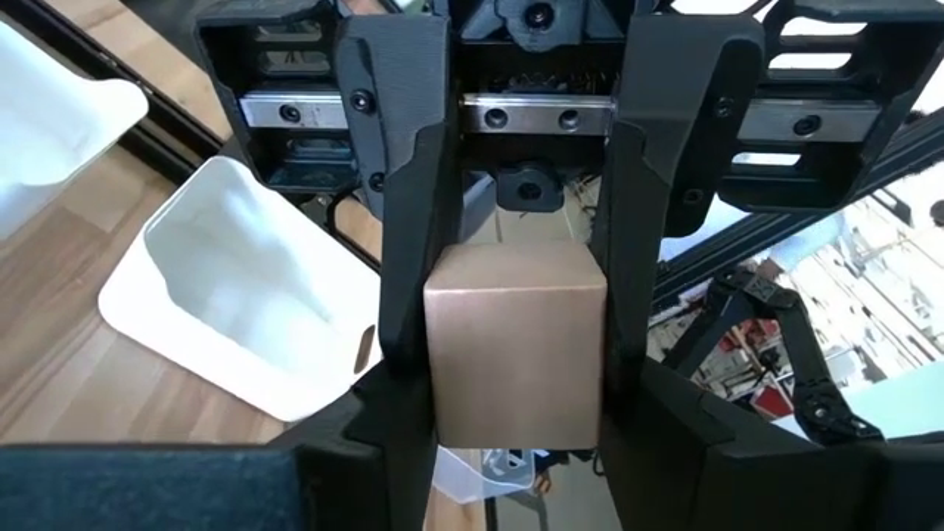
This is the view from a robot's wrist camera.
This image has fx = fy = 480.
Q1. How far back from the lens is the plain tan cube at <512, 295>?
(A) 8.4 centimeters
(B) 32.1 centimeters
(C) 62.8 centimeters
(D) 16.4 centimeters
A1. (A)

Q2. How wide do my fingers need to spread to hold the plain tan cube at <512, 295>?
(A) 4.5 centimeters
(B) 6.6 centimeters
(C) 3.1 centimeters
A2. (C)

